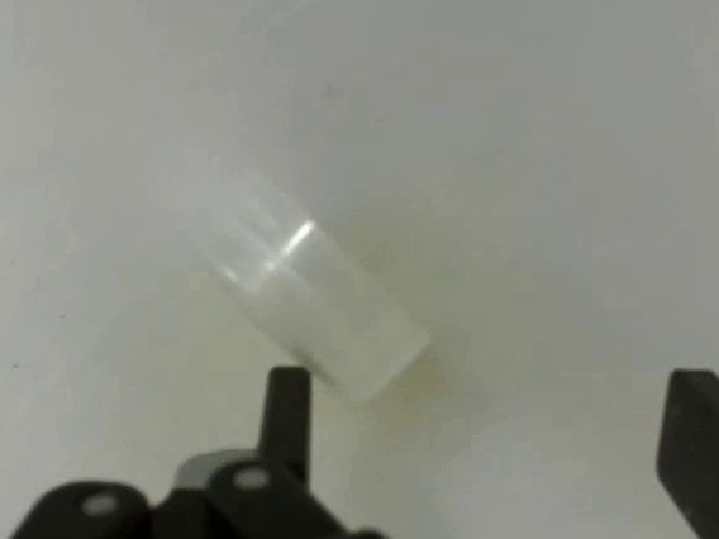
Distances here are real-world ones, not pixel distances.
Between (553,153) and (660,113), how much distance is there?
0.024 meters

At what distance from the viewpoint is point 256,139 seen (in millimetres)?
189

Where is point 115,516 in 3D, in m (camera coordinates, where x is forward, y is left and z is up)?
(0.108, 0.029, -0.030)

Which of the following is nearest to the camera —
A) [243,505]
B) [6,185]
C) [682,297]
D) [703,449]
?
[243,505]

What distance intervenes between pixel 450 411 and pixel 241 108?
0.253 feet

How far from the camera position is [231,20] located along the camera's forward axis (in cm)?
18.7

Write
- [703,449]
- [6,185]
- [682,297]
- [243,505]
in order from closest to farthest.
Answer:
1. [243,505]
2. [703,449]
3. [6,185]
4. [682,297]

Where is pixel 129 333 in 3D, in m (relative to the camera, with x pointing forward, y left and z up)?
(0.187, 0.047, -0.013)

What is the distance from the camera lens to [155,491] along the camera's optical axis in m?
0.189

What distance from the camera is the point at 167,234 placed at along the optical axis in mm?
187

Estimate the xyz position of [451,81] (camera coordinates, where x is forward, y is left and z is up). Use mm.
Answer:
(194, -19, 38)

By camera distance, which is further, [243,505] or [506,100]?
[506,100]

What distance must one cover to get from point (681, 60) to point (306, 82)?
7.9 centimetres

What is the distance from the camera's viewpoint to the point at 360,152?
0.192 m

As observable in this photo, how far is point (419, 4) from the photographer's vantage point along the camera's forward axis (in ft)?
0.631

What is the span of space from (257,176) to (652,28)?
0.289ft

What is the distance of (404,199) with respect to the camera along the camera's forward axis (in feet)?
0.638

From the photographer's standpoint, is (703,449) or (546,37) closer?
(703,449)

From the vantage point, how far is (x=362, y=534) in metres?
0.101

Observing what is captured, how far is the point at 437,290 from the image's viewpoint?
197 mm

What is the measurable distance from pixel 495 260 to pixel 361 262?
2.9cm

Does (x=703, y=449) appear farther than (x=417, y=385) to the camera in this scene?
No

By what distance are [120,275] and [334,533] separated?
0.094 m
